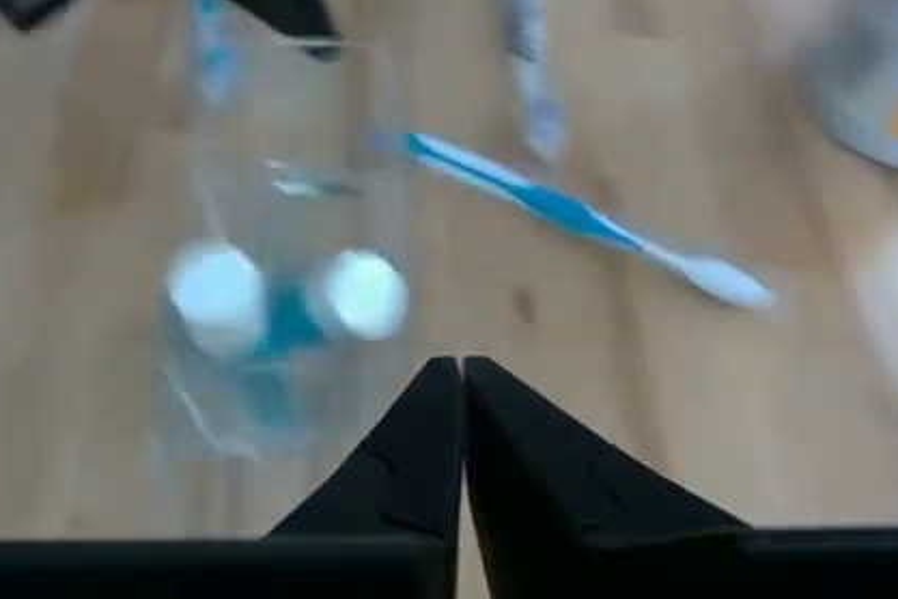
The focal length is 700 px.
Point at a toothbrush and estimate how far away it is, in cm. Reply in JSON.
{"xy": [487, 175], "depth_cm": 31.6}
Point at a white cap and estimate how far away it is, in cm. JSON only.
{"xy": [216, 283], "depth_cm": 18.0}
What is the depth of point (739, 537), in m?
0.035
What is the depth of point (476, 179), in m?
0.317
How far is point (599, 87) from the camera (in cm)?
35.7
